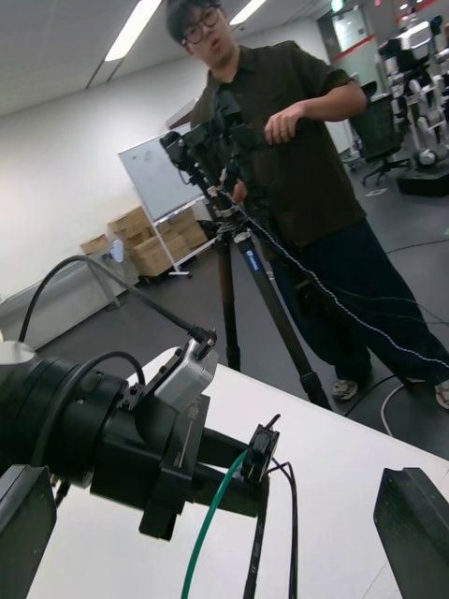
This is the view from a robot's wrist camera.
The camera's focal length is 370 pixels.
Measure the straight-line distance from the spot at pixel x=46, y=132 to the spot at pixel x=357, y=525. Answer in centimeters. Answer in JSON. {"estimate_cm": 504.1}
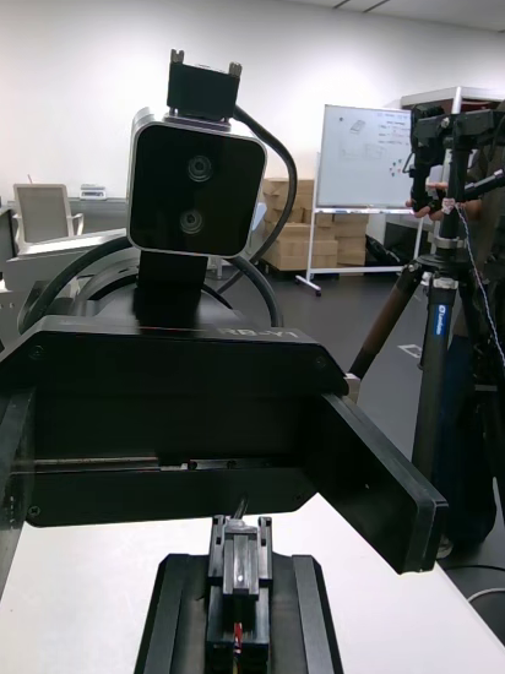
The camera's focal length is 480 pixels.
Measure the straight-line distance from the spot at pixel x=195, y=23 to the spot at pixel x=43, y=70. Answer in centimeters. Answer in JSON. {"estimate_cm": 137.1}
